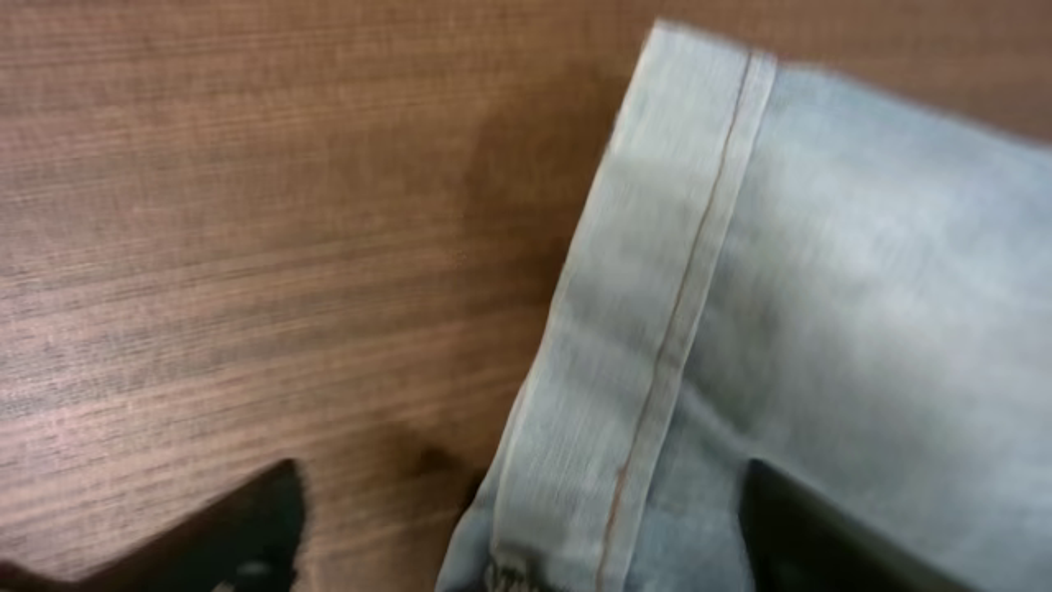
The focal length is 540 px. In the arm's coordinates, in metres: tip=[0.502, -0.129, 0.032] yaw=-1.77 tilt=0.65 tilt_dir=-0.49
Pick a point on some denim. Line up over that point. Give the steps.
Denim: pixel (801, 314)
Going straight down, the gripper lands at: (490, 458)
Gap right in the image ≈ 0.080 m
Gap up in the image ≈ 0.038 m
Image right, in the arm's axes = (cos(yaw), sin(yaw)) = (cos(-1.77), sin(-1.77)) = (-0.198, -0.980)
Image up, in the arm's axes = (-sin(yaw), cos(yaw)) = (0.980, -0.198)
Move = gap right · image right + gap up · image up = 0.080 · (-0.198, -0.980) + 0.038 · (0.980, -0.198) = (0.021, -0.086) m
New position = tip + move = (0.502, -0.129) + (0.021, -0.086) = (0.523, -0.215) m
Length of the move = √(0.021² + (-0.086)²) = 0.089 m
Lined up before the move (within 0.02 m)? 0.089 ≥ 0.02, so no
